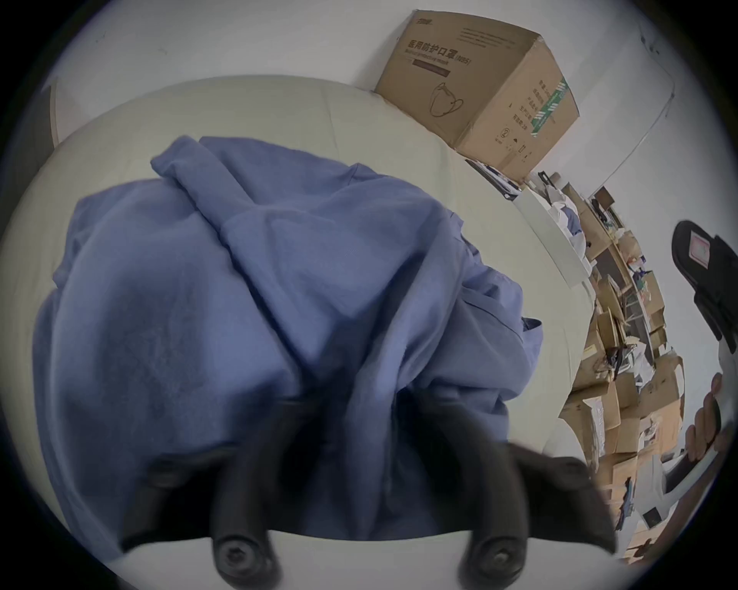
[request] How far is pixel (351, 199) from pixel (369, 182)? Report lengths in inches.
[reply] 1.4
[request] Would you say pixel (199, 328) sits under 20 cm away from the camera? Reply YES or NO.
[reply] YES
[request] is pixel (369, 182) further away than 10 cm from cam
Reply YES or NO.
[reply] YES
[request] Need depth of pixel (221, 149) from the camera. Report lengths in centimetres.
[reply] 16.2
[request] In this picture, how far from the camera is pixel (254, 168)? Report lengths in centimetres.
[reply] 16.8
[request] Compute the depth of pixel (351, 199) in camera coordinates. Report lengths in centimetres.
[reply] 17.1
